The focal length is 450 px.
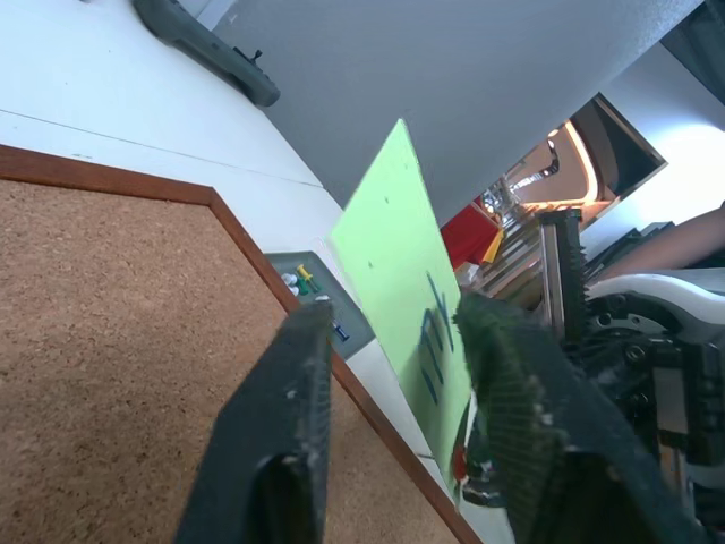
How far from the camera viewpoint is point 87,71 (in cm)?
30.2

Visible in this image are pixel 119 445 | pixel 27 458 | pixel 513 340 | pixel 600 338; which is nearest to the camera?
pixel 513 340

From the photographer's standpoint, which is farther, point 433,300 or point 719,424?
point 719,424

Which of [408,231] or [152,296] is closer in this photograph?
[408,231]

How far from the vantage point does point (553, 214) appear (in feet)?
0.505

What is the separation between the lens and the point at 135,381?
0.147 m

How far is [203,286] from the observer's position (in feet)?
0.708

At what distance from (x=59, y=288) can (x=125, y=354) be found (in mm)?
31

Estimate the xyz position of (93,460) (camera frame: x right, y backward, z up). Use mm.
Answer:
(-73, -119, -50)

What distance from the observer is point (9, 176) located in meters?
0.162

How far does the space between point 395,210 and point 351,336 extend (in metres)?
0.255

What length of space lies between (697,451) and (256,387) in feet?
0.425

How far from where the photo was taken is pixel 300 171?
23.27 inches

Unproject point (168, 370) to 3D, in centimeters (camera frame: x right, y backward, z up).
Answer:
(-7.0, -16.2, -3.5)

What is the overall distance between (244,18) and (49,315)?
80.9cm

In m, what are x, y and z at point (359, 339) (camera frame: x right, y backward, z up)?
(-0.001, -0.346, -0.050)

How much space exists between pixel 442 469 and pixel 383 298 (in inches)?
2.20

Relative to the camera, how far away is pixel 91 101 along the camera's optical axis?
10.93 inches

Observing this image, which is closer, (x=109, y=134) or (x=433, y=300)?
(x=433, y=300)

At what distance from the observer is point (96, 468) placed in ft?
0.389

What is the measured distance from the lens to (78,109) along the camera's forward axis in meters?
0.260

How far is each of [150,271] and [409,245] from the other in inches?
5.50

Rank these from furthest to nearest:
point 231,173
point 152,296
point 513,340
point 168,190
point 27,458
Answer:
point 231,173 → point 168,190 → point 152,296 → point 27,458 → point 513,340
